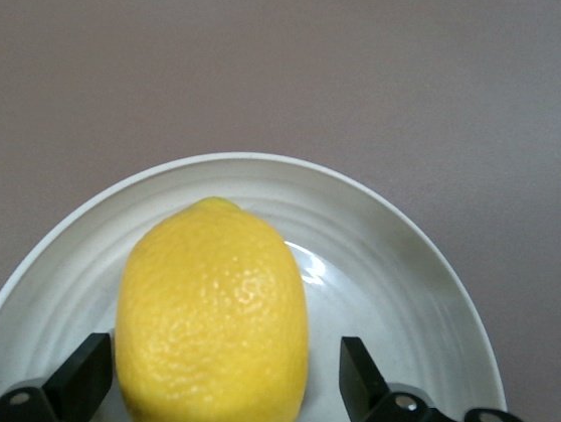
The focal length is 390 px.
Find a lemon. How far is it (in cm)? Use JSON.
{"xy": [212, 315], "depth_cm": 10.3}
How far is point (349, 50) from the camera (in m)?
0.22
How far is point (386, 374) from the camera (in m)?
0.16
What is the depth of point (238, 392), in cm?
10.1
